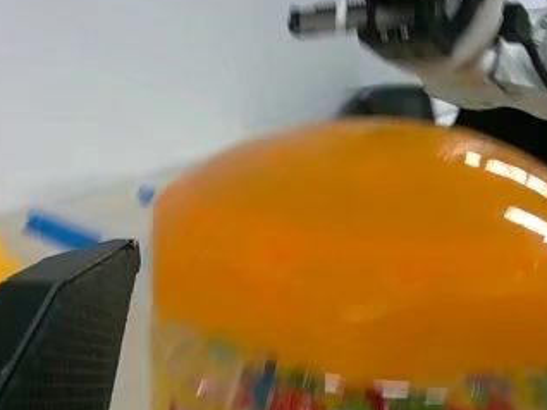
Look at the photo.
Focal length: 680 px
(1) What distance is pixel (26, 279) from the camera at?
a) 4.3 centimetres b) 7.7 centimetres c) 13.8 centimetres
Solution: b) 7.7 centimetres
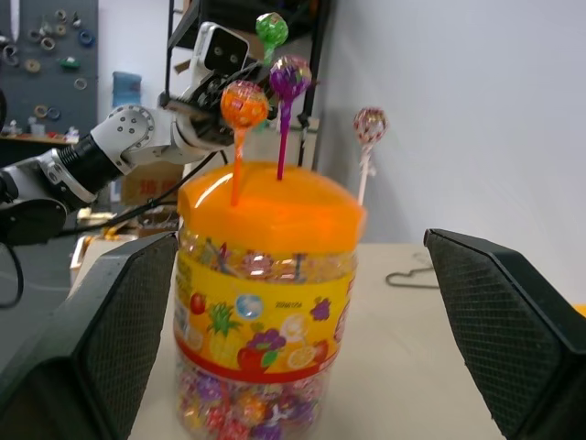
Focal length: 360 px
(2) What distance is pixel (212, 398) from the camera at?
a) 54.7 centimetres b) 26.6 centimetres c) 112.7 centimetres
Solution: b) 26.6 centimetres
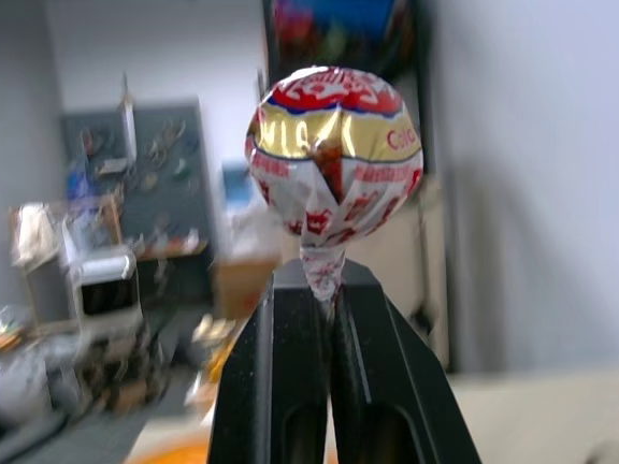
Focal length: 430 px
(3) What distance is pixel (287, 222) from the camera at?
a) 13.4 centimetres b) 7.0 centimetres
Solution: b) 7.0 centimetres
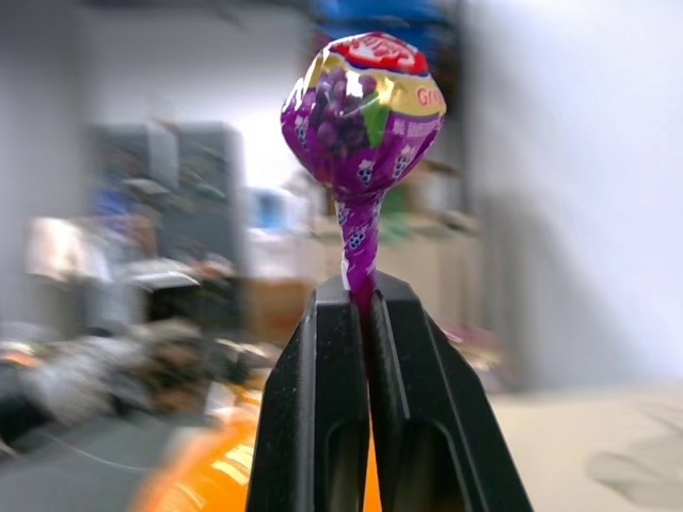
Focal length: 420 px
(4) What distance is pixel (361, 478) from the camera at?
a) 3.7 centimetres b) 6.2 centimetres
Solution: b) 6.2 centimetres
